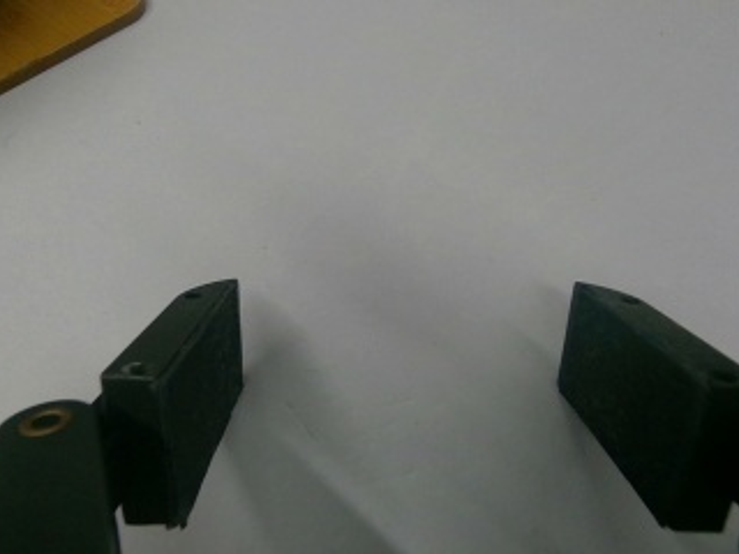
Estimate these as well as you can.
Input: I need to know which is nearer the camera, the surface at (677, 502) or the surface at (433, 102). Tell me briefly.
Output: The surface at (677, 502), I think.
Input: Checking: how far is the surface at (488, 241) from my camera right now? Give it in centimeters. Tell me briefly.
Output: Depth: 12.4 cm.
Input: Is distance camera to the surface at (463, 63) smaller than 26 cm? (Y/N)
Output: Y
Input: the surface at (17, 199) vs the surface at (239, 522), which is further away
Answer in a sentence.
Output: The surface at (17, 199) is farther.
Input: Is the surface at (391, 174) more distant from the camera than 20 cm? (Y/N)
Output: N
